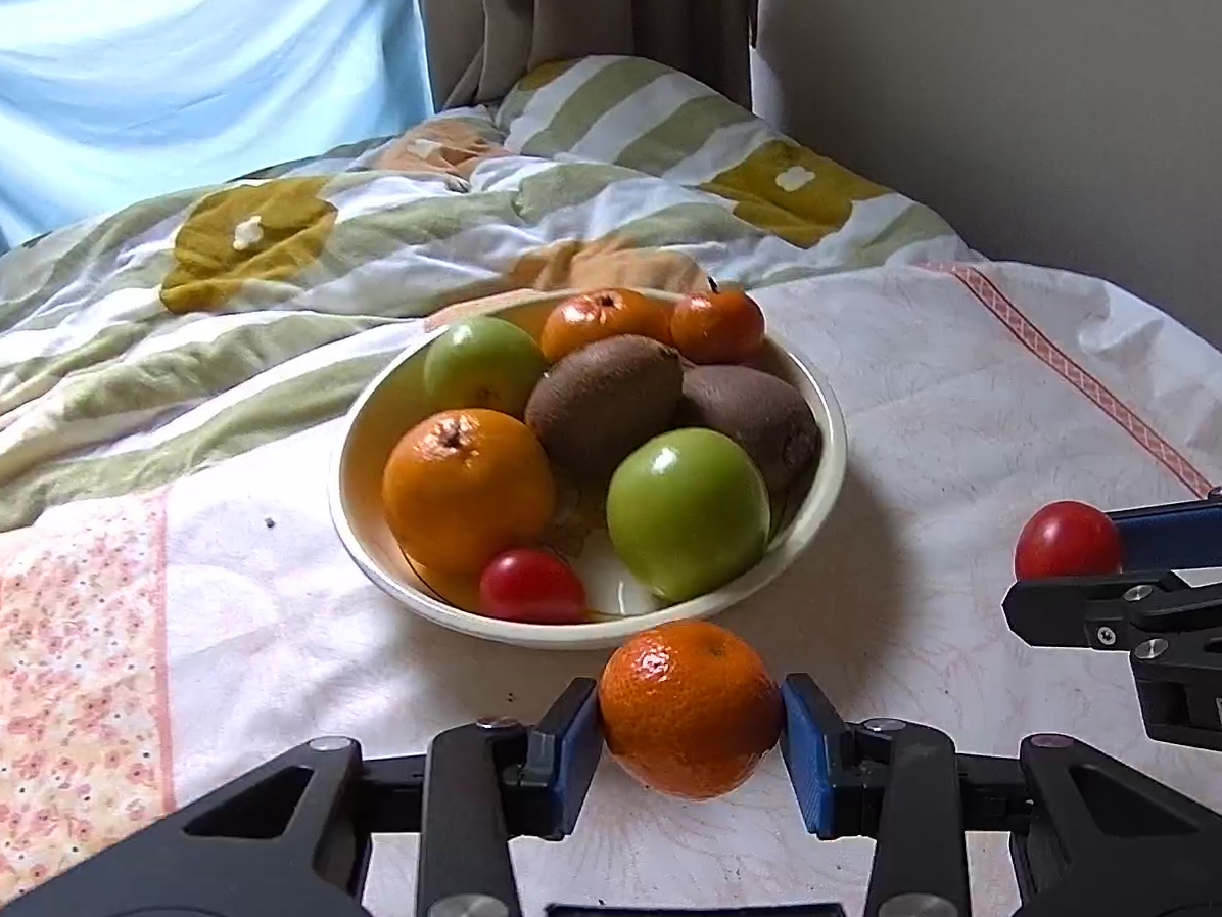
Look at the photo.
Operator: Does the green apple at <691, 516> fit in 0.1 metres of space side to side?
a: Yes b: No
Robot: a
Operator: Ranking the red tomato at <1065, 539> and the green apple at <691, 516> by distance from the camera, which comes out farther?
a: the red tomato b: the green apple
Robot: b
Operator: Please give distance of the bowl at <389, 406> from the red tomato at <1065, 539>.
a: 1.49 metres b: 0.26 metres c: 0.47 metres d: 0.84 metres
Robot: b
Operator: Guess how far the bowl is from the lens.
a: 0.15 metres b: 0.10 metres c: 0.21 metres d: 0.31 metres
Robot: d
